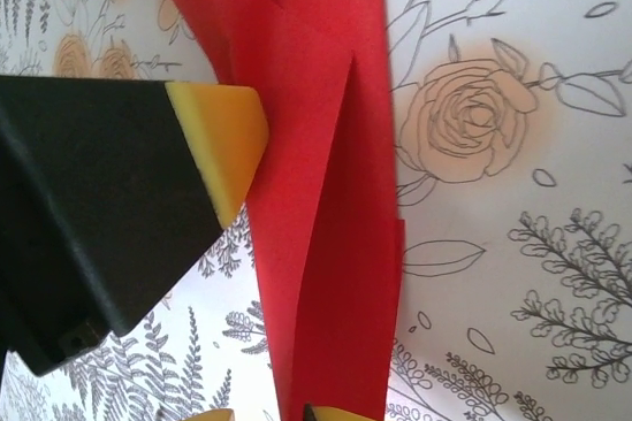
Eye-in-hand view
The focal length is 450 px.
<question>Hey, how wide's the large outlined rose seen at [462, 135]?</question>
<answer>Around 0.025 m, I'd say.</answer>
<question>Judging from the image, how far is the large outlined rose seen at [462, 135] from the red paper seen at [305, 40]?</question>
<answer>Just about 0.049 m.</answer>
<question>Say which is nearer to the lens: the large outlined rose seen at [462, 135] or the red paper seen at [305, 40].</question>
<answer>The large outlined rose, it seems.</answer>
